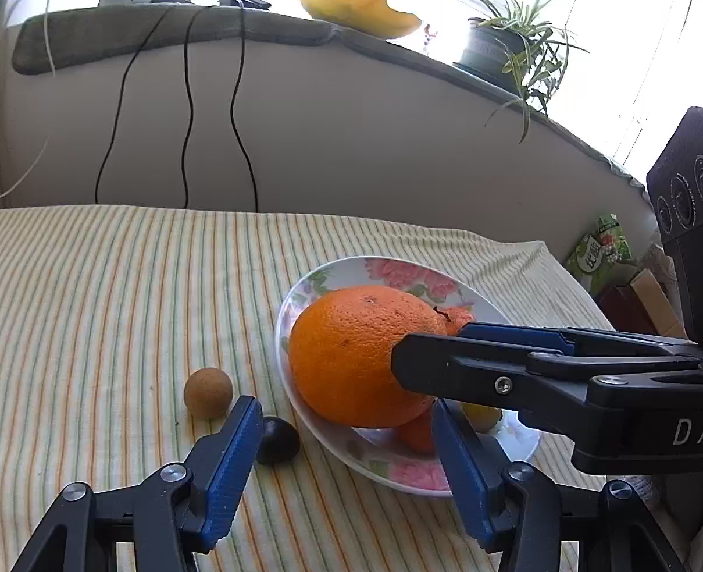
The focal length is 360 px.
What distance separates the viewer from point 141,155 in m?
0.366

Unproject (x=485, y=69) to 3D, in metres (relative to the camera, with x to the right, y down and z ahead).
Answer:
(0.221, -0.362, 0.483)

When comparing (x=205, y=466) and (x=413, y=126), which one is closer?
(x=205, y=466)

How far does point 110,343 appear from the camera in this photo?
0.175m

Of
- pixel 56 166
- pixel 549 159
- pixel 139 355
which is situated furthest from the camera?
pixel 549 159

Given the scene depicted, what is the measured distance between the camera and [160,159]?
0.379 metres

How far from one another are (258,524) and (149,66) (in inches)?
17.47

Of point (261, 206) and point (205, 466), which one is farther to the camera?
point (261, 206)

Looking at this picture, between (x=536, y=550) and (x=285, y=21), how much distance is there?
18.68 inches

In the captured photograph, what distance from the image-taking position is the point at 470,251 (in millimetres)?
388

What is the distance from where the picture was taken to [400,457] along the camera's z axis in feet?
0.522

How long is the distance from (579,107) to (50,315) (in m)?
1.937

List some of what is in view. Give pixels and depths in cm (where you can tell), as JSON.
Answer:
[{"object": "dark plum", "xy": [277, 441], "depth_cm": 15.1}, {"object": "potted plant", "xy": [506, 46]}, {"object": "brown round fruit", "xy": [207, 392], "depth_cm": 15.5}, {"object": "striped cloth", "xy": [64, 331], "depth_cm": 16.5}]

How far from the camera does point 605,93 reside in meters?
1.267

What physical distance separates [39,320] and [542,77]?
563mm

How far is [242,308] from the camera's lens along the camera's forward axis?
0.229 m

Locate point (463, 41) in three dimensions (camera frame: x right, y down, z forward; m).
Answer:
(0.203, -0.450, 0.518)

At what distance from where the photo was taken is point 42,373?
14.0 cm
